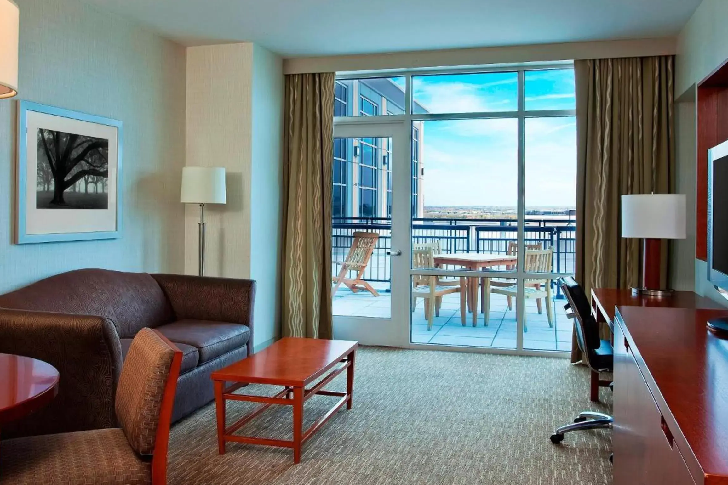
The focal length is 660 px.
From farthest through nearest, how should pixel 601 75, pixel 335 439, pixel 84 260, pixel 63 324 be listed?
pixel 601 75 → pixel 84 260 → pixel 335 439 → pixel 63 324

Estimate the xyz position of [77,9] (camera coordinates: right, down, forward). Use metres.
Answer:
(-1.87, -1.51, 4.13)

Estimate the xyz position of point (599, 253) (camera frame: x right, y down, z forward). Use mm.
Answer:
(1888, 85, 5410)

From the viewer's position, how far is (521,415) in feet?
13.5

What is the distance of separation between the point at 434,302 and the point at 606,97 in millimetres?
2267

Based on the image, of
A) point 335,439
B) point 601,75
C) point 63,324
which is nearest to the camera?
point 63,324

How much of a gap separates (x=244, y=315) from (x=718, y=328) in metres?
3.14

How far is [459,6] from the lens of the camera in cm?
436

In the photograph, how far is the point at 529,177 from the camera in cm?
575

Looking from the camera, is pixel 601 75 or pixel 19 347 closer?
pixel 19 347

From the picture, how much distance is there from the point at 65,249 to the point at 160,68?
175cm

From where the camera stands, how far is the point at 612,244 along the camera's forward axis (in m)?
5.41

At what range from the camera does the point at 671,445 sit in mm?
1301

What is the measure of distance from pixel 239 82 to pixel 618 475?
13.7 feet

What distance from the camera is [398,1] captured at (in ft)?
14.0

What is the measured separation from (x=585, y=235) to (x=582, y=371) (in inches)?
42.5

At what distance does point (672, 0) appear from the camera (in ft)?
14.1

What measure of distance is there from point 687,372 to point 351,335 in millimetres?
4731

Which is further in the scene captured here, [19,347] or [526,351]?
[526,351]

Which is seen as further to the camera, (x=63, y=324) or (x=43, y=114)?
(x=43, y=114)

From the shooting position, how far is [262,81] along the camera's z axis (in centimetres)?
553

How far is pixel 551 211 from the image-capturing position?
18.7 feet

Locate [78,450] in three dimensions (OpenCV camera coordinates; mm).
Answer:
(-911, 665, 2077)
